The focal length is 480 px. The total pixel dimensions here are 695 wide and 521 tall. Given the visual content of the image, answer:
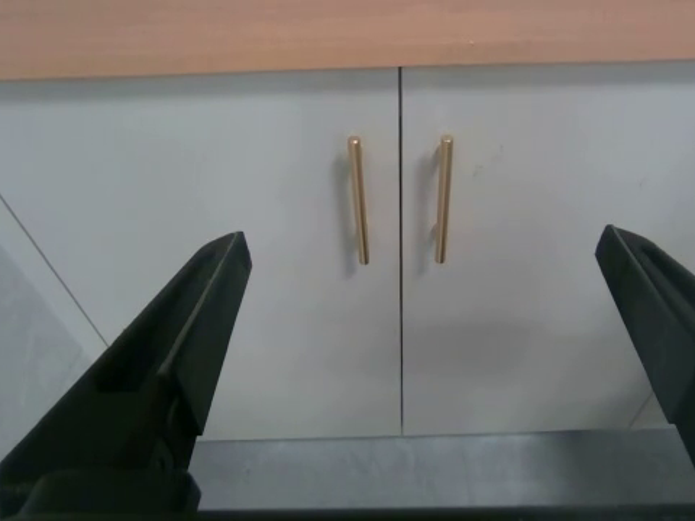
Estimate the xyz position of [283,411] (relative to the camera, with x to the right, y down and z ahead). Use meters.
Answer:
(-0.090, 0.216, 0.686)

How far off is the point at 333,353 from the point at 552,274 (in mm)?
271

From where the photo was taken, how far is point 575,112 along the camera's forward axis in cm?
34.8

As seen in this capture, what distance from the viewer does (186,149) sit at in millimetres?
399

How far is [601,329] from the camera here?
0.53m

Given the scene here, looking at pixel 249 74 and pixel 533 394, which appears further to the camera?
pixel 533 394

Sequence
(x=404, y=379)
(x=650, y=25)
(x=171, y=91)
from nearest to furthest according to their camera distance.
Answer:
(x=650, y=25) < (x=171, y=91) < (x=404, y=379)

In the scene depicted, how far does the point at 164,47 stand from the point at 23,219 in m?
0.23

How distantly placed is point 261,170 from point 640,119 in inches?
12.02

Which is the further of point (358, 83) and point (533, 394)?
point (533, 394)

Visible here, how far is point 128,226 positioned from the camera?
0.47 meters

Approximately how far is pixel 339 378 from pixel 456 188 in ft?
1.05

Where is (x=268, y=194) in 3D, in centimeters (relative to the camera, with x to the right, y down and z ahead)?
(-6.8, -5.7, 42.3)

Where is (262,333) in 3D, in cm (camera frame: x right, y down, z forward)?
(-9.7, 8.5, 56.2)

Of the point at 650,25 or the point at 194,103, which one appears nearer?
the point at 650,25

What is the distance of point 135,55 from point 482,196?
11.27 inches

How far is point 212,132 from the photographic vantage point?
385 millimetres

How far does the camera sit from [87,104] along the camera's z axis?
0.38 m

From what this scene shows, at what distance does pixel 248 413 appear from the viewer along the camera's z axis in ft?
2.27

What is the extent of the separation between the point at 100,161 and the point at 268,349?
275 millimetres

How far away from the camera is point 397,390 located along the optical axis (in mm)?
632

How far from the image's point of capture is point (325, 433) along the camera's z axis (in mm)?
727

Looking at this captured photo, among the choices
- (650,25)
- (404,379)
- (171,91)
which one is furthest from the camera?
(404,379)
